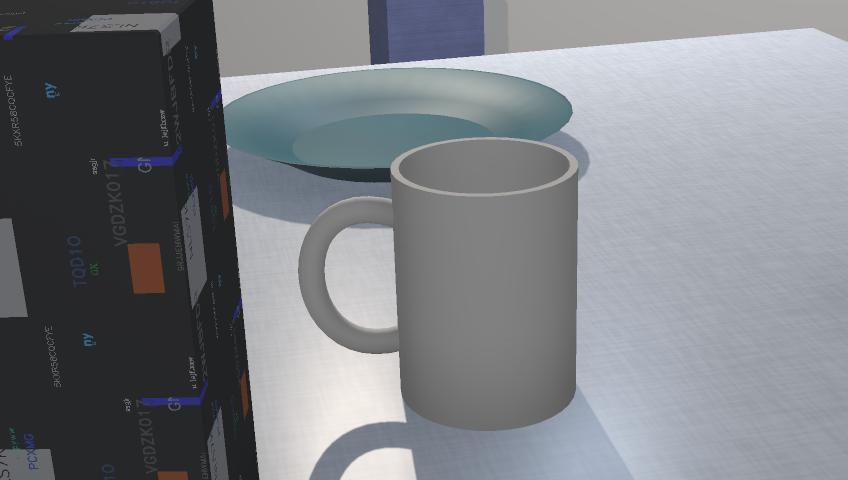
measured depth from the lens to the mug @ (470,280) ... 43.9 cm
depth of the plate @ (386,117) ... 83.7 cm
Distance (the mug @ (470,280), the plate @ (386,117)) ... 41.2 cm
